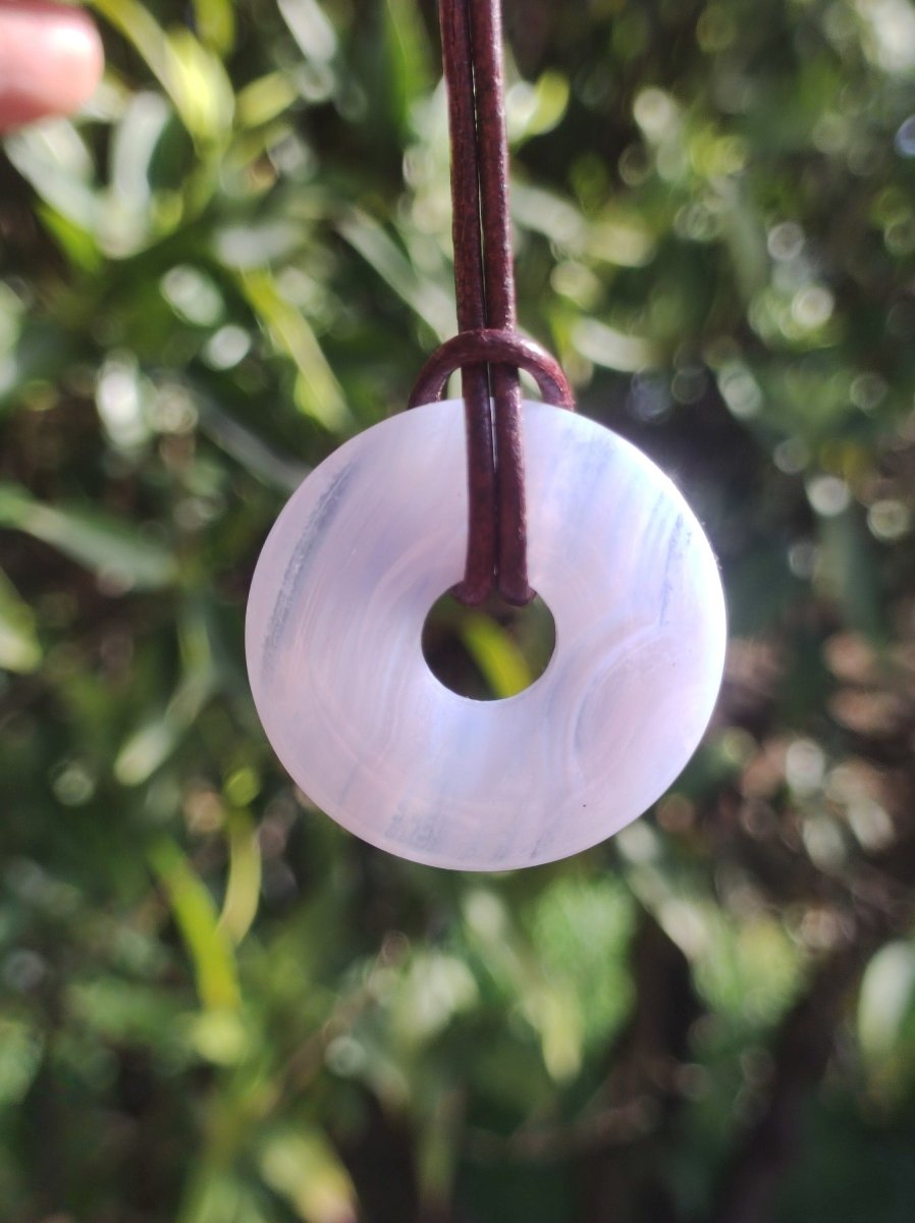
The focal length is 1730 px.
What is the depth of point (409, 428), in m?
0.14
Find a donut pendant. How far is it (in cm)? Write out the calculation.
Pixel: (447, 738)
Opposite edges: (246, 649), (723, 638)
Apparent span = sqrt((723 - 246)^2 + (649 - 638)^2) = 477 px
True span: about 4.0 cm
Depth = focal length * true span / apparent span = 1730 * 4.0 / 477 = 14.5 cm
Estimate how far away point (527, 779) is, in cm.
14.5
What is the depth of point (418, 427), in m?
0.14
